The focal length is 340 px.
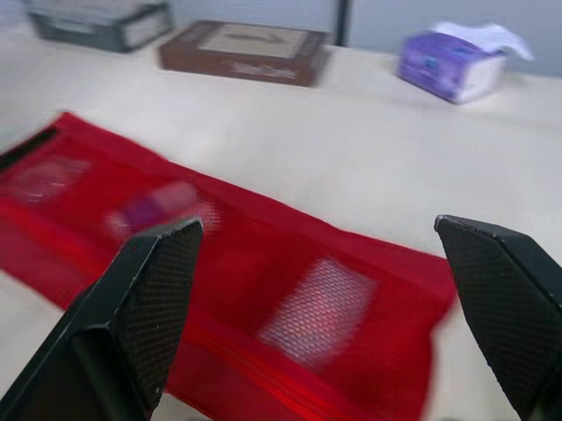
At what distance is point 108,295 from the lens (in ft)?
0.194

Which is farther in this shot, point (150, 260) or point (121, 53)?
point (121, 53)

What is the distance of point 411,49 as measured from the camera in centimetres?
50.1

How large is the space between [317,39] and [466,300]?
598 millimetres

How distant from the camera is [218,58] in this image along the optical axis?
1.727 feet

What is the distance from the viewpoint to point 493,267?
74mm

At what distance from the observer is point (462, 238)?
3.45 inches

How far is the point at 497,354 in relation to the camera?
0.239 feet

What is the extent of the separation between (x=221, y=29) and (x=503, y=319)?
64.5cm

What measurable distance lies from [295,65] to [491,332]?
1.642 ft

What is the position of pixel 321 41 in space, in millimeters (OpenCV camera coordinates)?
(68, -293, 585)

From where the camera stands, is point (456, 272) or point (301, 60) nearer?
point (456, 272)

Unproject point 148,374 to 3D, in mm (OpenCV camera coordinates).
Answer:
(-26, 32, 64)

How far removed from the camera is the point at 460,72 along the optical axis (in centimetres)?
46.7

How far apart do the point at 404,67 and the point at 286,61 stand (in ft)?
0.595

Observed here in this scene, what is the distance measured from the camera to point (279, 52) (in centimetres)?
53.3

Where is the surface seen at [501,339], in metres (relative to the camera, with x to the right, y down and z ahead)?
(0.047, 0.028, 0.071)

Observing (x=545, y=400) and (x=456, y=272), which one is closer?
(x=545, y=400)

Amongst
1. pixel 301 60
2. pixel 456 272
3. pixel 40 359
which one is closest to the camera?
pixel 40 359

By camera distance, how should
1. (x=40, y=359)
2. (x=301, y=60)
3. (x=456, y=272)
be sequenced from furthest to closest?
(x=301, y=60) → (x=456, y=272) → (x=40, y=359)

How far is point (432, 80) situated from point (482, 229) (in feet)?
1.583

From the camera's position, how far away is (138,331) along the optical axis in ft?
0.202

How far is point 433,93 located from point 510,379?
518mm
